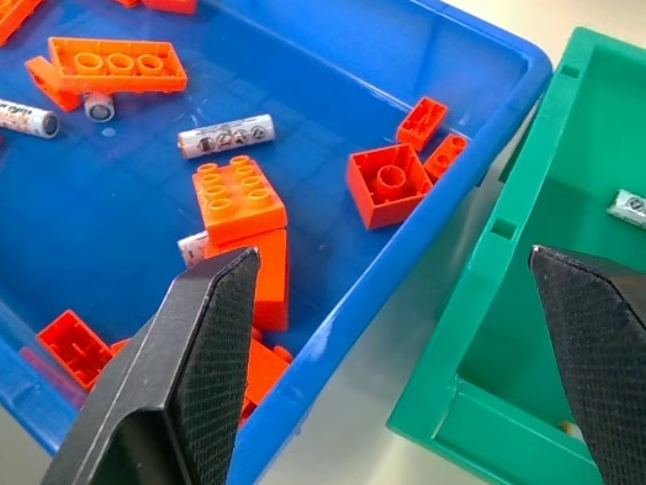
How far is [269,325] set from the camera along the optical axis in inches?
7.77

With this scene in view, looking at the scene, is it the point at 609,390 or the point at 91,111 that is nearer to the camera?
the point at 609,390

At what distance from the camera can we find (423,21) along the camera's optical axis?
23.7cm

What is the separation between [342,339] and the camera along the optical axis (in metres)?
0.142

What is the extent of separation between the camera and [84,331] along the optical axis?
0.592ft

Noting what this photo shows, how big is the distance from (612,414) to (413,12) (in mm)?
216

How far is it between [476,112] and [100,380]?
0.764ft

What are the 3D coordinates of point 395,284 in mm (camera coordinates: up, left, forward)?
(-13, -23, 154)

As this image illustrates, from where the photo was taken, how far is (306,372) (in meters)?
0.136

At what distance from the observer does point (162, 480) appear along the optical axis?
6.1 centimetres

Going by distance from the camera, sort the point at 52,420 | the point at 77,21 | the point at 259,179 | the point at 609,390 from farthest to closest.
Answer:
the point at 77,21 → the point at 259,179 → the point at 52,420 → the point at 609,390

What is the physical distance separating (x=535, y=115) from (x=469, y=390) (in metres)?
0.123

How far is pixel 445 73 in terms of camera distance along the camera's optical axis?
0.248 m

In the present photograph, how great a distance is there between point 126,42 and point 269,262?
15.7cm

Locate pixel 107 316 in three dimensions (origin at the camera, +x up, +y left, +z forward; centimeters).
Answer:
(-3.1, 8.9, 20.1)

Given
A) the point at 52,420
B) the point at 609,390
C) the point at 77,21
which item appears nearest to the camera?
the point at 609,390

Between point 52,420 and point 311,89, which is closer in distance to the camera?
point 52,420

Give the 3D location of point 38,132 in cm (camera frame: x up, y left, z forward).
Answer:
(5.5, 14.2, 24.1)

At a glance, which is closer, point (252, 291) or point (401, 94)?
point (252, 291)

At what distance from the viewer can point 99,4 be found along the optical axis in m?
0.301

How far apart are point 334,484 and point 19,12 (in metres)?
0.309

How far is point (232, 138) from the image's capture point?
0.808ft

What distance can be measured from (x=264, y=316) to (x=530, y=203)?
107 mm
